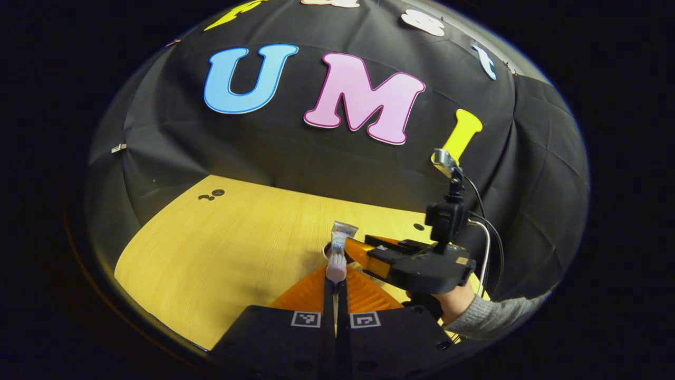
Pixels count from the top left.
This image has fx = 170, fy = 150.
What's the 3D distance the wooden desktop @ (221, 248) to the toothbrush @ (336, 267)? In centimetres, please.
37.9 cm

Distance of the wooden desktop @ (221, 248) from the lens? In centimetres, please.
33.8 cm

Quick one: the surface at (206, 121) nearer the lens than the toothbrush @ (336, 267)? True or false?
False

Give me the depth of the surface at (362, 107). In centimetres, please.
47.0 cm

Need to know the nearer one: the surface at (243, 205) or the surface at (324, 76).
The surface at (324, 76)

I need to know if the surface at (398, 98) is closer than 100 cm to the camera. True or false?
True

What's the camera's distance to the surface at (326, 320)? In centimetres, please.
6.3 cm

Give me the range from the camera to the surface at (274, 81). In centimetres, please.
38.2 cm

